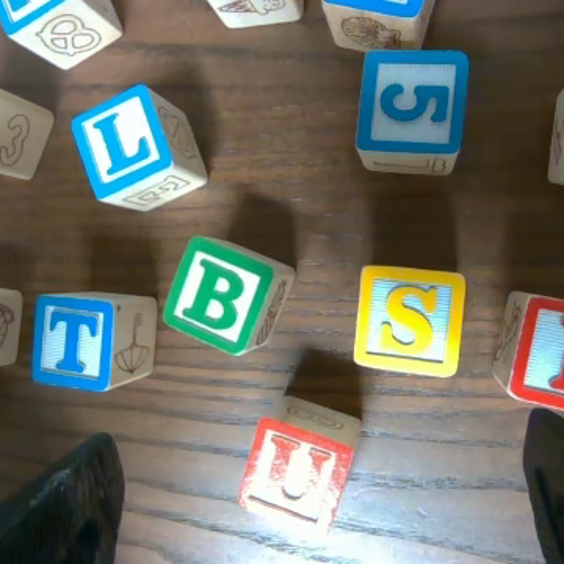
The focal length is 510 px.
Question: To carry the yellow block at (x=411, y=307) over to the blue block at (x=72, y=328), should the arm head toward the left side of the frame?
1) yes
2) no
Answer: 1

Question: If you listed the objects in the order a Hebrew reader scans a line, which comes first, the blue block at (x=72, y=328) or the yellow block at (x=411, y=307)?
1) the yellow block
2) the blue block
Answer: 1

